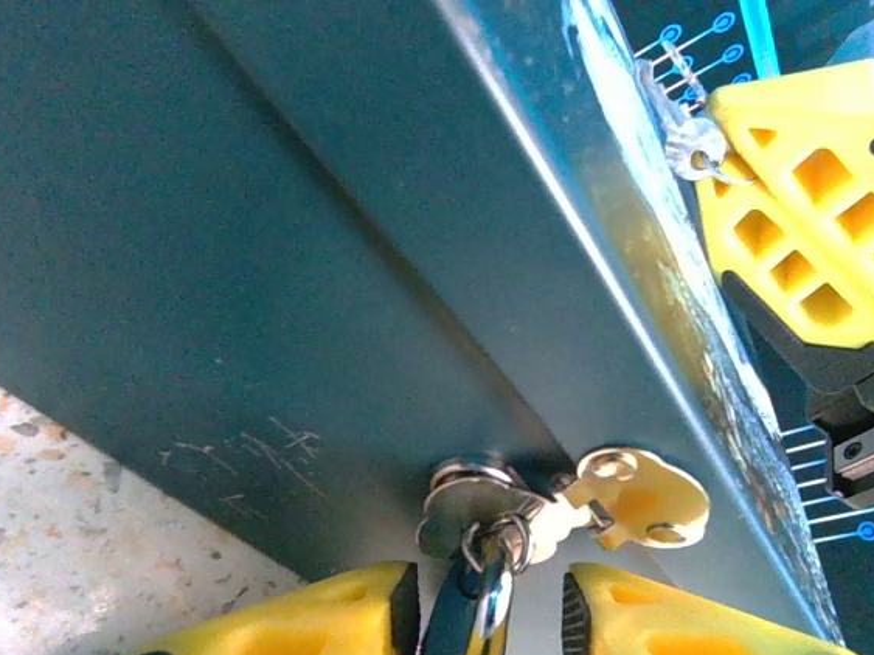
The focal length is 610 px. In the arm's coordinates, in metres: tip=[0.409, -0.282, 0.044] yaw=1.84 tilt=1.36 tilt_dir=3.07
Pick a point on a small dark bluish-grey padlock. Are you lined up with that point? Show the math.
Small dark bluish-grey padlock: at (446, 652)
Spot straight below the gripper: (487, 593)
Error right in the picture ~ -0.010 m
Error up in the picture ~ -0.012 m
Picture right, in the arm's axes = (cos(yaw), sin(yaw)) = (cos(1.84), sin(1.84)) = (-0.266, 0.964)
Picture up, in the arm's axes = (-sin(yaw), cos(yaw)) = (-0.964, -0.266)
Move = error right * picture right + error up * picture up = -0.010 * (-0.266, 0.964) + (-0.012) * (-0.964, -0.266) = (0.014, -0.006) m
Target = tip + move = (0.409, -0.282) + (0.014, -0.006) = (0.423, -0.288) m
Length of the move = sqrt(0.014**2 + (-0.006)**2) = 0.015 m
Lined up (within 0.02 m)? 0.015 < 0.02, so yes
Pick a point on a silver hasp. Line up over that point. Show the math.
Silver hasp: at (464, 494)
Spot straight below the gripper: (487, 593)
Error right in the picture ~ -0.021 m
Error up in the picture ~ 0.004 m
Picture right, in the arm's axes = (cos(yaw), sin(yaw)) = (cos(1.84), sin(1.84)) = (-0.266, 0.964)
Picture up, in the arm's axes = (-sin(yaw), cos(yaw)) = (-0.964, -0.266)
Move = error right * picture right + error up * picture up = -0.021 * (-0.266, 0.964) + 0.004 * (-0.964, -0.266) = (0.002, -0.021) m
Target = tip + move = (0.409, -0.282) + (0.002, -0.021) = (0.411, -0.303) m
Length of the move = sqrt(0.002**2 + (-0.021)**2) = 0.021 m
Lined up already (within 0.02 m)? 0.021 >= 0.02, so no
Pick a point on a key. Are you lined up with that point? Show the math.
Key: at (693, 143)
Spot straight below the gripper: (487, 593)
Error right in the picture ~ 0.005 m
Error up in the picture ~ 0.093 m
Picture right, in the arm's axes = (cos(yaw), sin(yaw)) = (cos(1.84), sin(1.84)) = (-0.266, 0.964)
Picture up, in the arm's axes = (-sin(yaw), cos(yaw)) = (-0.964, -0.266)
Move = error right * picture right + error up * picture up = 0.005 * (-0.266, 0.964) + 0.093 * (-0.964, -0.266) = (-0.091, -0.020) m
Target = tip + move = (0.409, -0.282) + (-0.091, -0.020) = (0.318, -0.302) m
Length of the move = sqrt((-0.091)**2 + (-0.020)**2) = 0.093 m
Lined up (within 0.02 m)? 0.093 >= 0.02, so no
